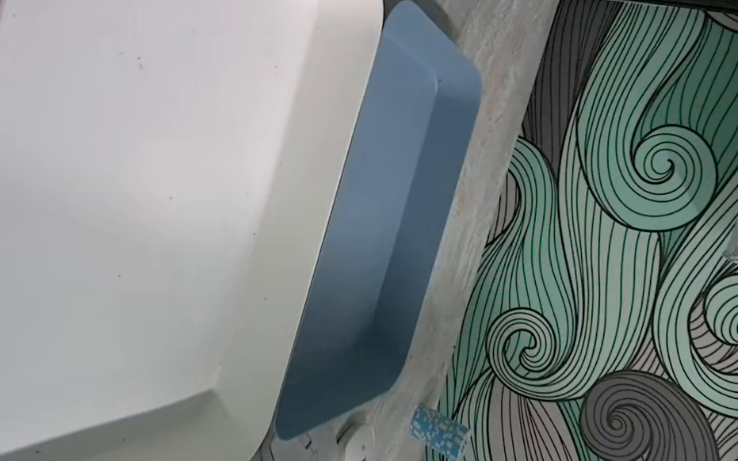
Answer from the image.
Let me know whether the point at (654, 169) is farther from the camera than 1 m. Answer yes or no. No.
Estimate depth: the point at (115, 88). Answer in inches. 8.7 in.
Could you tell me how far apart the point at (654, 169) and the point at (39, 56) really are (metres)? 0.718 m.
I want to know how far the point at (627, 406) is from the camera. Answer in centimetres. 72.0 cm.
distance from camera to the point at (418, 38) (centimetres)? 37.2 cm.
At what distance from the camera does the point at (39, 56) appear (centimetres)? 19.4 cm.
